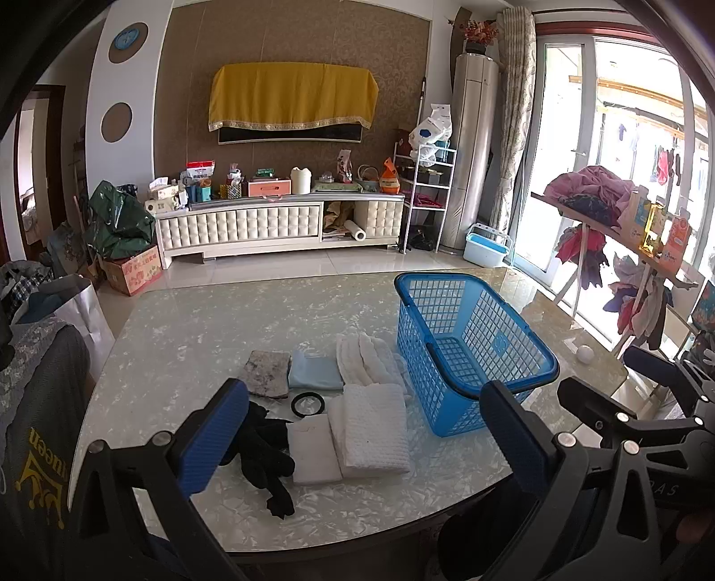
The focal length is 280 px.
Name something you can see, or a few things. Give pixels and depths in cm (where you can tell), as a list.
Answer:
- folded white towel (373, 429): 30.7 cm
- bench (178, 339): 45.2 cm
- tape ring (306, 404)

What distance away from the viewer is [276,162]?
1698 millimetres

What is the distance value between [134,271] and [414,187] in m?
1.877

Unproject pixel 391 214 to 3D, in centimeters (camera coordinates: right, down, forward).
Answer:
(22.8, -61.0, 189.2)

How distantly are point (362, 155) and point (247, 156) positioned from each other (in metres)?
0.840

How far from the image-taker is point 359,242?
1.926 metres

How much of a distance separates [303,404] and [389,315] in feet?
0.940

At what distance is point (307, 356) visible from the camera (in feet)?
1.509

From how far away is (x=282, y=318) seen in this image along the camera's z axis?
1.787 ft

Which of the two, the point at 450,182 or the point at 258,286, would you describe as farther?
the point at 450,182

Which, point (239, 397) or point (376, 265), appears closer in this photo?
point (239, 397)

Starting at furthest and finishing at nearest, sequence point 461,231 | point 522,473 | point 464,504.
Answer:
point 461,231, point 464,504, point 522,473

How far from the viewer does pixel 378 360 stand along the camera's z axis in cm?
43.4

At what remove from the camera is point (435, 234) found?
6.851 feet

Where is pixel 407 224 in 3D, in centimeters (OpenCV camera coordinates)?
(34.4, -54.1, 189.9)

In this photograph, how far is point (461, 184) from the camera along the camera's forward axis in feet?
6.098

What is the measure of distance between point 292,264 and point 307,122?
99.4 cm

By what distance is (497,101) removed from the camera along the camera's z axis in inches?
60.74
